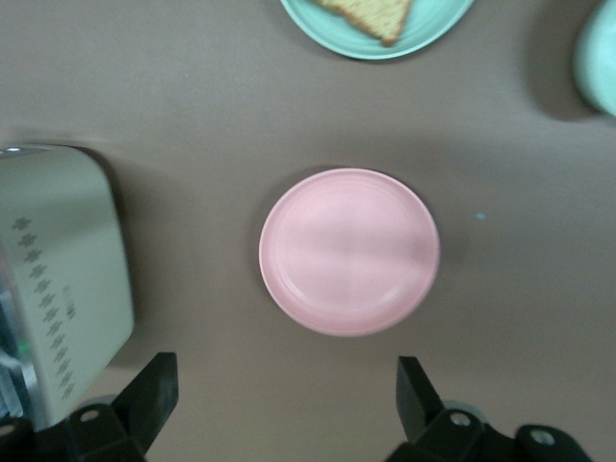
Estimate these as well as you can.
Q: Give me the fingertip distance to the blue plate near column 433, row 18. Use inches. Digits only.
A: 13.6
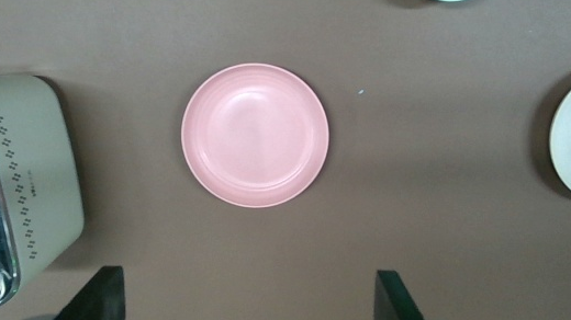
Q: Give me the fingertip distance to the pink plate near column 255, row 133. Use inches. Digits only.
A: 17.0
